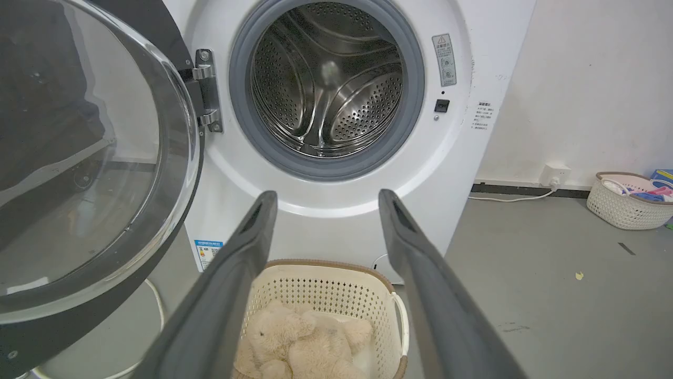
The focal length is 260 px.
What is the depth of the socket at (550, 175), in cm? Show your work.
Physical size ≈ 10.9 cm
Endpoints: (541, 175), (569, 175)
Size in the image = 569 − 541 = 28 px
Distance from the camera = focal length × physical size / size in the image = 260 × 10.9 / 28 = 101.2 cm
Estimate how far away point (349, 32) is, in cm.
65.5
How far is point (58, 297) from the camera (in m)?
0.215
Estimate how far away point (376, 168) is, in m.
0.516
